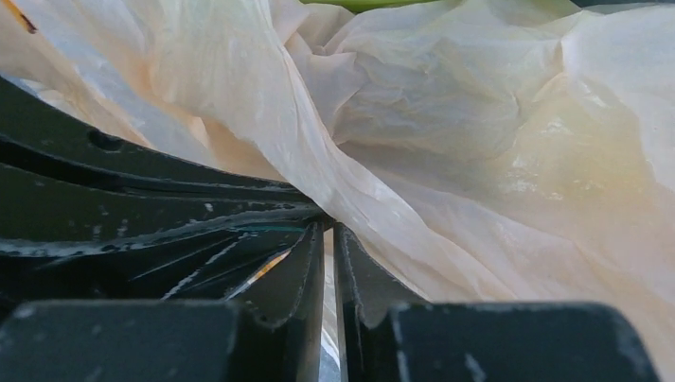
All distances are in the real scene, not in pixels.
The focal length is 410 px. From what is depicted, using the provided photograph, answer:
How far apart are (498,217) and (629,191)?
6.1 cm

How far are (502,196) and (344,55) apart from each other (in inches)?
4.24

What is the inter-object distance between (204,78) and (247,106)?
0.119 ft

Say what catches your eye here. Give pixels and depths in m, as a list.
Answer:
- bag [501,144]: 0.207 m

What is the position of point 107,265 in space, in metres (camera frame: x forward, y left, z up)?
(0.111, 0.063, -0.020)

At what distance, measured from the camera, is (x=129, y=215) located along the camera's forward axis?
10.4cm

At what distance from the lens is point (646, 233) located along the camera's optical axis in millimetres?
191

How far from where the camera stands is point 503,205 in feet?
0.689

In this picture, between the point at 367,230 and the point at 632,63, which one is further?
the point at 632,63

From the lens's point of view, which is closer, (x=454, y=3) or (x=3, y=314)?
(x=3, y=314)

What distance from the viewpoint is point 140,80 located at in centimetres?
20.1

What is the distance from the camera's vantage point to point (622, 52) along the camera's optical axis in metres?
0.190

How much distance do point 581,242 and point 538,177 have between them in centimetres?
3.7

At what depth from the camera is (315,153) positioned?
0.136 meters

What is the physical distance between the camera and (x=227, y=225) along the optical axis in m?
0.123

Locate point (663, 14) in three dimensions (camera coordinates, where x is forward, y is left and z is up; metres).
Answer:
(0.195, -0.157, 0.085)

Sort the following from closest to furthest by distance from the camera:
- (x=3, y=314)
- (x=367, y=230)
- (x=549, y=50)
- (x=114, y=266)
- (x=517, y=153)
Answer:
(x=3, y=314), (x=114, y=266), (x=367, y=230), (x=549, y=50), (x=517, y=153)

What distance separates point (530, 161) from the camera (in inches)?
8.13
